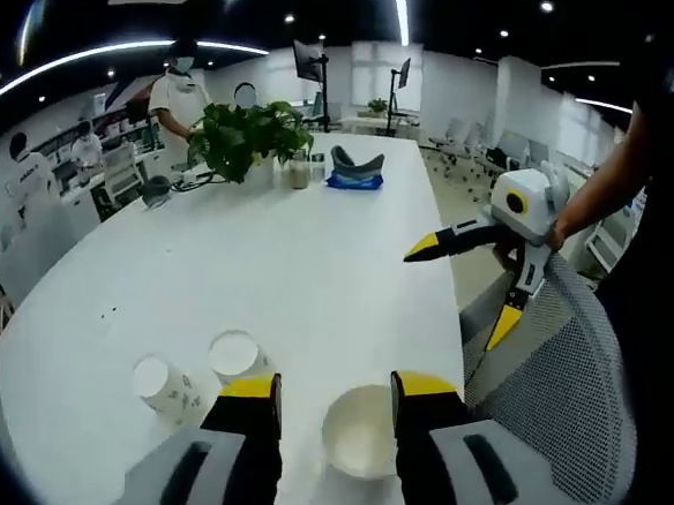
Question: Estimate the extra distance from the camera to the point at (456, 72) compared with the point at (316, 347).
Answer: roughly 134.7in

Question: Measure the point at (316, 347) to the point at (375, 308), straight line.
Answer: roughly 4.3in

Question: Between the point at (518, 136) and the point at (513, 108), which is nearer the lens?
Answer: the point at (518, 136)

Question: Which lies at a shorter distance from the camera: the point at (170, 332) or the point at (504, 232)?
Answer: the point at (504, 232)

